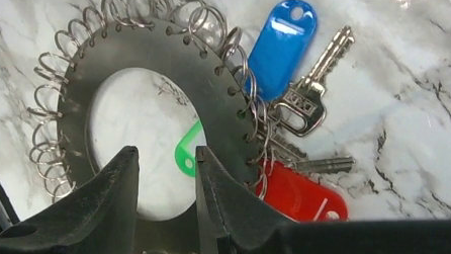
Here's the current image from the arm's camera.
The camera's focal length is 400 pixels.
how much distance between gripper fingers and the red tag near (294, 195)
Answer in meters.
~0.076 m

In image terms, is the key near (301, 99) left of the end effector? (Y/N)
N

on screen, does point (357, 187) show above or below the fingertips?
below

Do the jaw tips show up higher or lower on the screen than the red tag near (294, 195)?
higher

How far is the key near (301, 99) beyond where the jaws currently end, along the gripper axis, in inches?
~1.5 in

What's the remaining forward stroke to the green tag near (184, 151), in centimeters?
~3.8 cm

